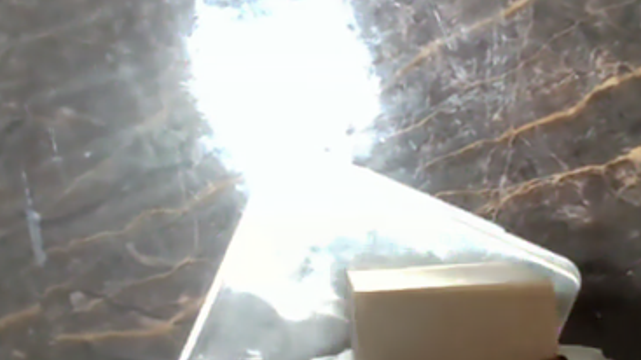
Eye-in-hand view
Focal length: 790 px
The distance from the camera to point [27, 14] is 257 mm.
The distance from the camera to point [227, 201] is 256 mm.
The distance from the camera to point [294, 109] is 257 mm.
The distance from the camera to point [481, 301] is 198 mm.
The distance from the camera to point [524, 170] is 257 mm.
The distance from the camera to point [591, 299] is 257 mm.
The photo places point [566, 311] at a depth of 247 mm.
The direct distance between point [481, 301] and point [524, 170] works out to 73 mm.
